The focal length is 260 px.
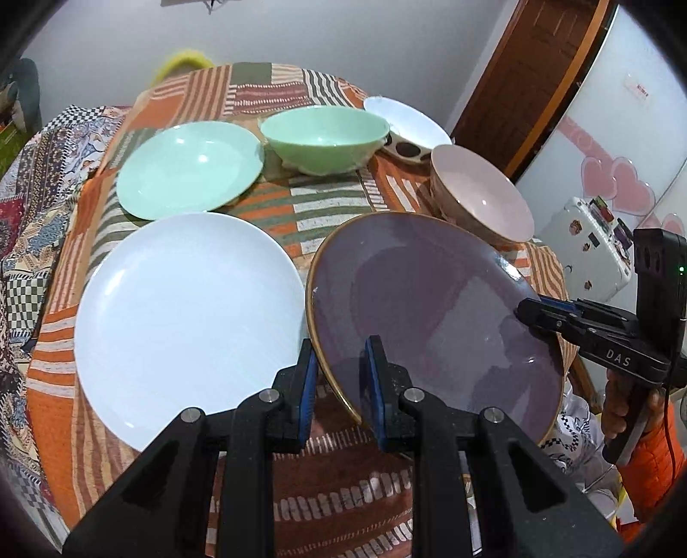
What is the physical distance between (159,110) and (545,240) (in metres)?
1.235

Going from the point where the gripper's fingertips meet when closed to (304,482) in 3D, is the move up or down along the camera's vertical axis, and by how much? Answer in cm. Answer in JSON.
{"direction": "down", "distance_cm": 8.8}

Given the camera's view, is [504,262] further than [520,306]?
Yes

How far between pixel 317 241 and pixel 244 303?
0.267 ft

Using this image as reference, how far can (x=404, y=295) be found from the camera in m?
0.170

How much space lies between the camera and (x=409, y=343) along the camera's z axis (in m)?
0.150

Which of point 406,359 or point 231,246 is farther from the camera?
point 231,246

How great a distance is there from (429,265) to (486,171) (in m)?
0.231

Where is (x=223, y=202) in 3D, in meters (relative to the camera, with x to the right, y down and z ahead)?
(-0.115, -0.071, 0.225)

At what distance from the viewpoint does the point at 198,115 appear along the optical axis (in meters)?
0.442

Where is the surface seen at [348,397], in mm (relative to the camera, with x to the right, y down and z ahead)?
(2, 49, 101)

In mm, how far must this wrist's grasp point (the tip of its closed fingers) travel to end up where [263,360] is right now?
65

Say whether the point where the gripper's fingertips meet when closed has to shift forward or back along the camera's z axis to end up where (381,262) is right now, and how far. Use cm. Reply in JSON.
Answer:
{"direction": "forward", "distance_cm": 4.4}

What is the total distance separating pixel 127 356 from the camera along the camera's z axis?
13.8 centimetres

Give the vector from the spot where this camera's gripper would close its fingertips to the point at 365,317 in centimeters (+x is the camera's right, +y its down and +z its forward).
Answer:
(1.2, -1.2, 1.7)

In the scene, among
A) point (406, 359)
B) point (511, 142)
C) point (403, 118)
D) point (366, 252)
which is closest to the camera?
point (406, 359)

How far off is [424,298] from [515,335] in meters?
0.088

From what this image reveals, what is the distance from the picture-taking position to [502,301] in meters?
0.193

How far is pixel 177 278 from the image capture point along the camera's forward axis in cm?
18.3

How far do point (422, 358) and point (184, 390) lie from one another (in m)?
0.154

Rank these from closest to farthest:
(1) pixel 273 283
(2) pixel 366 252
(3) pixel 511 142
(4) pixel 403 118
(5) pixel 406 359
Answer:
1. (5) pixel 406 359
2. (2) pixel 366 252
3. (1) pixel 273 283
4. (4) pixel 403 118
5. (3) pixel 511 142

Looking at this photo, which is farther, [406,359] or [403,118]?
[403,118]

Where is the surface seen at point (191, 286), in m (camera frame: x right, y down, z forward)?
(-0.121, 0.007, 0.183)

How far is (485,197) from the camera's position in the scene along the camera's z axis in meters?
0.320

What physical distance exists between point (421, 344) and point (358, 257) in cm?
6.7

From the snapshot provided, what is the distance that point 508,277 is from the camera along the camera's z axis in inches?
7.94

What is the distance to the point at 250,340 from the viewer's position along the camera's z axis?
0.558 ft
